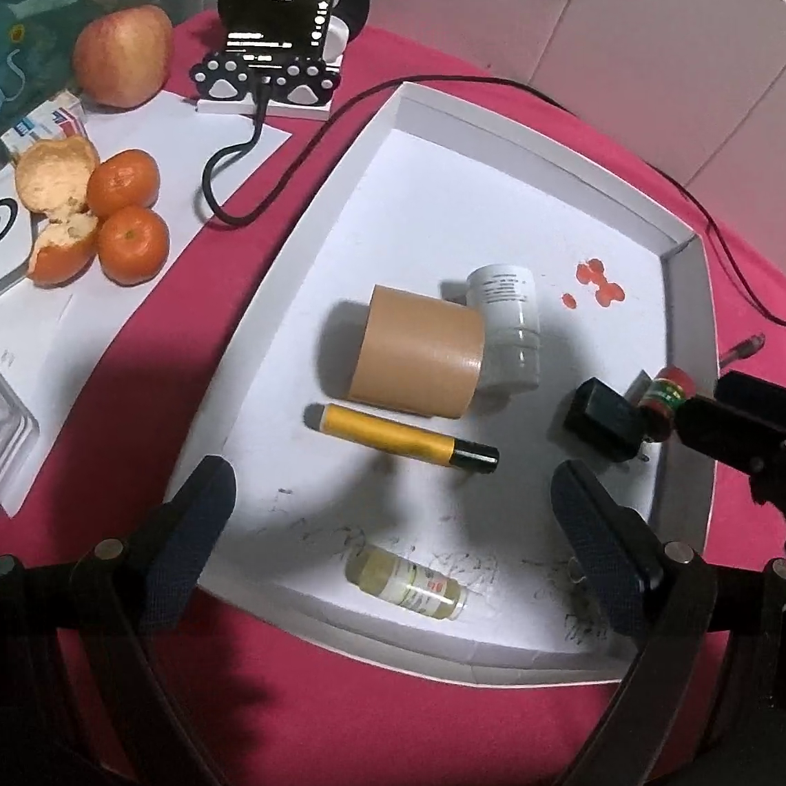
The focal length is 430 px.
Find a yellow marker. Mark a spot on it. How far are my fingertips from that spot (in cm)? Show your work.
Where the fingertips would meet: at (391, 464), depth ~ 13.1 cm
Yellow marker: at (365, 430), depth ~ 17.7 cm
Forward = object depth - fingertip depth = 17.7 - 13.1 = 4.6 cm
Right of the fingertips ~ -1.1 cm
Down from the fingertips ~ -0.3 cm
Straight-line distance = sqrt(forward**2 + right**2 + down**2) = sqrt(4.6**2 + (-1.1)**2 + (-0.3)**2) = 4.7 cm
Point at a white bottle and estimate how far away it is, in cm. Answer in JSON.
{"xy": [499, 289], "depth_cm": 19.6}
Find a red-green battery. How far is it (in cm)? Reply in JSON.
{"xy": [671, 386], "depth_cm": 21.1}
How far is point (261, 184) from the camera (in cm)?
24.1
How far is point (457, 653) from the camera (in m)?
0.154
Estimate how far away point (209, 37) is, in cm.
29.5
